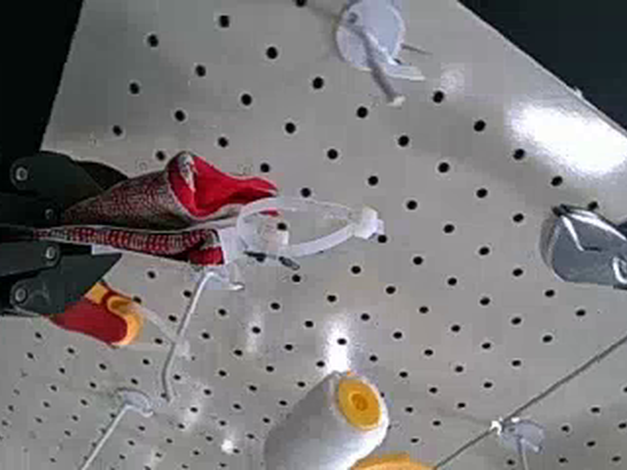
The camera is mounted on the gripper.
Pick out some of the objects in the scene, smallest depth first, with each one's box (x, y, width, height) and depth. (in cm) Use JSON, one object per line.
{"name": "white thread spool", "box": [265, 372, 123, 98], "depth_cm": 20.2}
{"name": "metal pegboard hook", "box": [492, 417, 53, 53], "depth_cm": 34.3}

